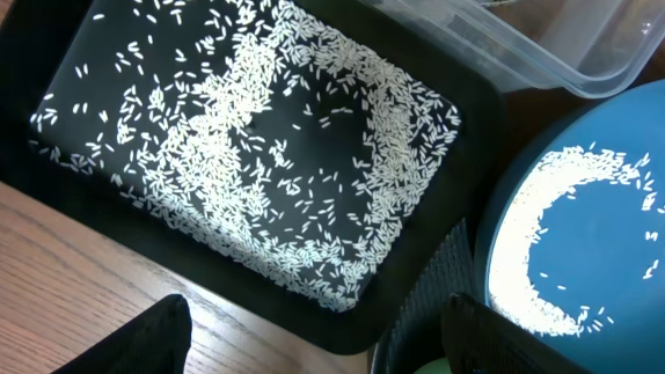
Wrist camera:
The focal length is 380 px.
In the gripper's frame, the shallow black tray at (x=45, y=15) sits relative to its pointing line, up or down, at 6 cm up.
Measured at the fingertips, my distance to the large blue bowl at (x=594, y=254) is 26 cm.
The lateral move that lines the hand up with the shallow black tray at (x=45, y=15) is 16 cm to the left.
The fingertips would come level with the shallow black tray at (x=45, y=15) after a forward move of 17 cm.
